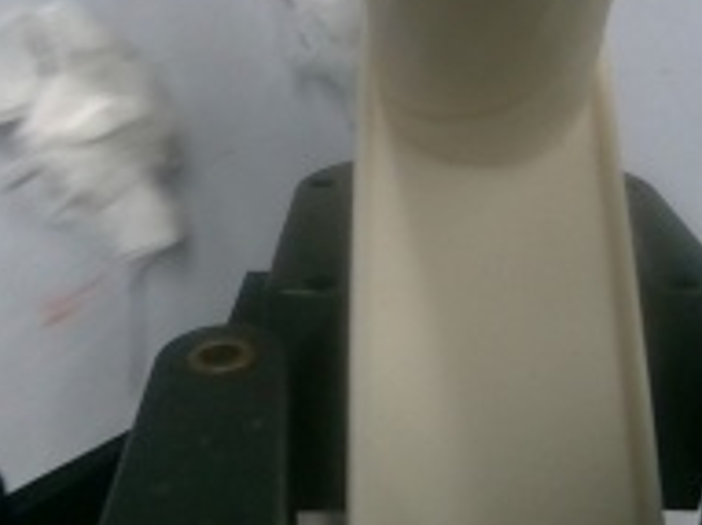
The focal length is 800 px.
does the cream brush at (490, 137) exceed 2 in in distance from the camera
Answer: yes
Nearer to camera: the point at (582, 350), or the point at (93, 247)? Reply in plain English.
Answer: It looks like the point at (582, 350) is nearer.
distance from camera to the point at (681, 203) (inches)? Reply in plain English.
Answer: About 7.1 in from the camera.
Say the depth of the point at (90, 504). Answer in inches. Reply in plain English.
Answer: Its depth is about 2.8 in.
